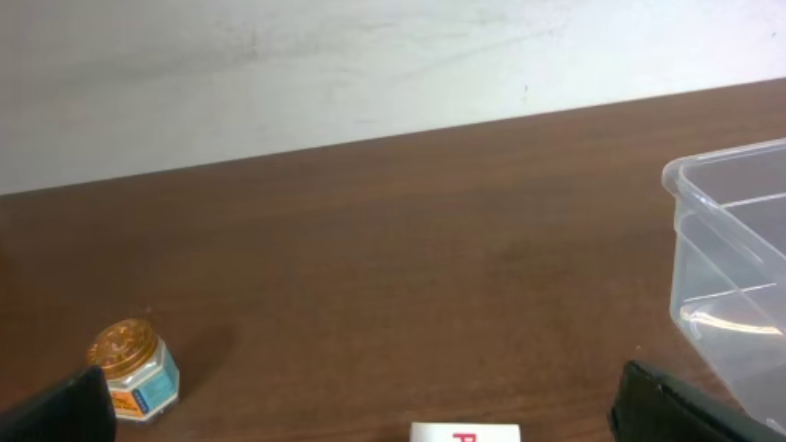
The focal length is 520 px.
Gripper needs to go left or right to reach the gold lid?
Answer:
left
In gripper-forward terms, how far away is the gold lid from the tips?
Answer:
15.6 cm
